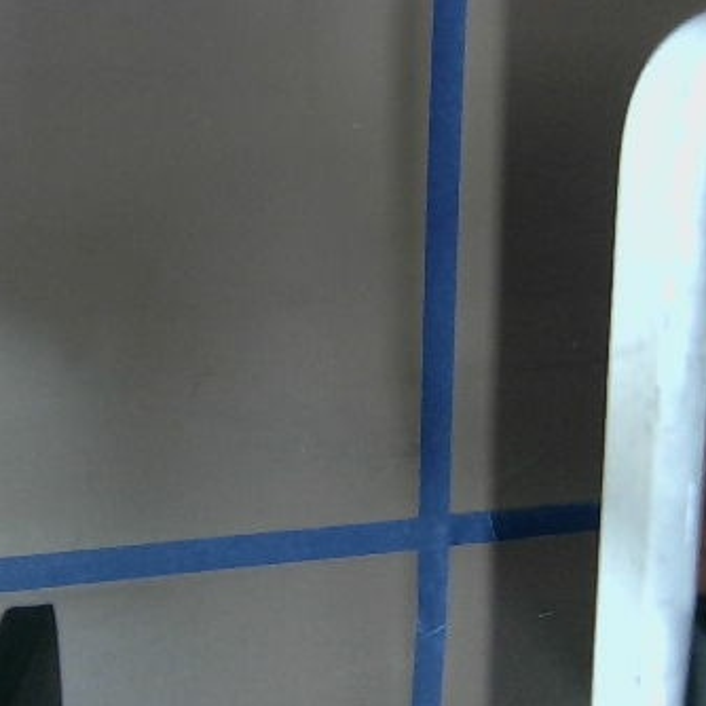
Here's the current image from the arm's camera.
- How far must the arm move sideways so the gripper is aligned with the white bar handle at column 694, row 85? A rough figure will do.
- 4 centimetres right
